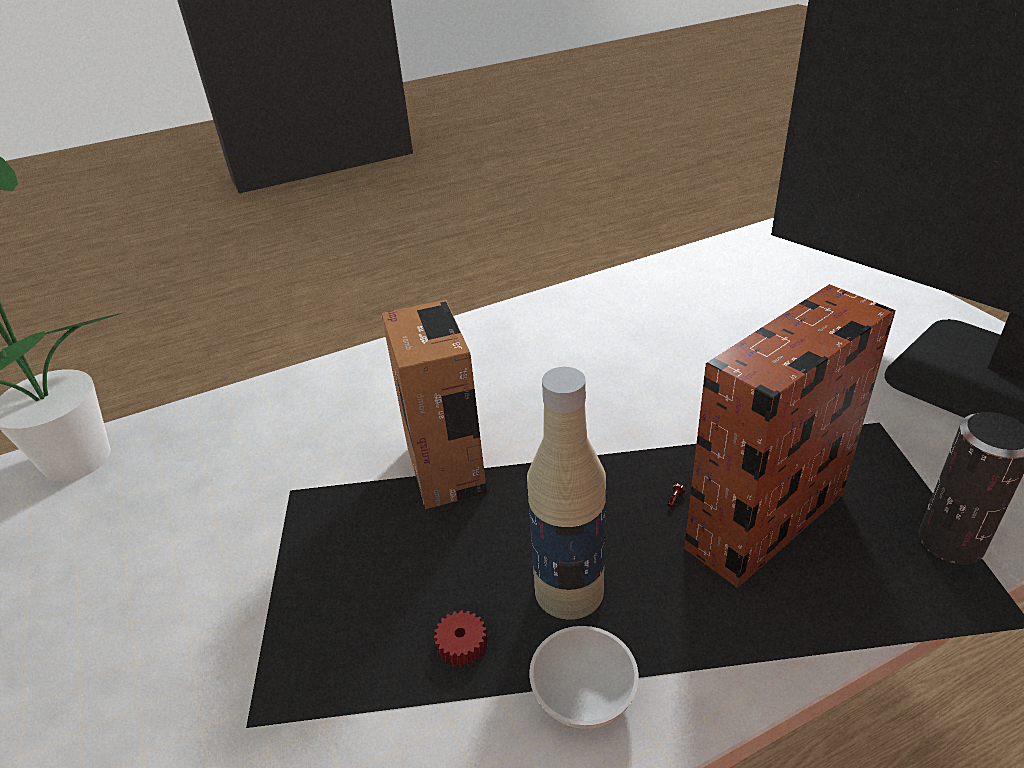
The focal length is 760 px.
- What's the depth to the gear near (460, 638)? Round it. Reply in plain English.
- The camera sees the gear near (460, 638) at a depth of 61 cm.
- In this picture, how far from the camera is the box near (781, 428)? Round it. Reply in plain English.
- The photo places the box near (781, 428) at a depth of 56 cm.
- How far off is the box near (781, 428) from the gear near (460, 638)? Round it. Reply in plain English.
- The distance from the gear near (460, 638) to the box near (781, 428) is 30 cm.
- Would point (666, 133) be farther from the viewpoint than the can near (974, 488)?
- yes
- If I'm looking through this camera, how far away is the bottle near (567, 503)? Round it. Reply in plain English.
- From the lens, the bottle near (567, 503) is about 55 cm away.
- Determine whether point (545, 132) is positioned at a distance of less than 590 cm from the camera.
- yes
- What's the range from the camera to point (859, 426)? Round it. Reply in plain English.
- The camera is separated from point (859, 426) by 67 cm.
